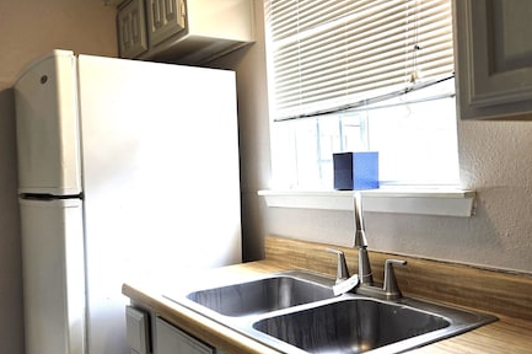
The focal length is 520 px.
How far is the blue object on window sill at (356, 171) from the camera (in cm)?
171.7
